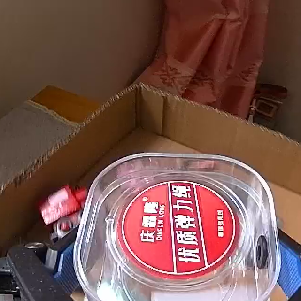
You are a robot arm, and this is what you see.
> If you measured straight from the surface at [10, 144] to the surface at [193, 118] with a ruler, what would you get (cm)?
Somewhere around 22 centimeters.
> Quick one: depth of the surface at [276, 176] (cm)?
Roughly 36 centimeters.
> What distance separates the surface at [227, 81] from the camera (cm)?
The depth is 84 centimeters.
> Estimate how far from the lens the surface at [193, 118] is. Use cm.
Looks like 37 centimeters.
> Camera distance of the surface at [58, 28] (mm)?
564 millimeters, roughly.
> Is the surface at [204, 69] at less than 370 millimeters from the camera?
no
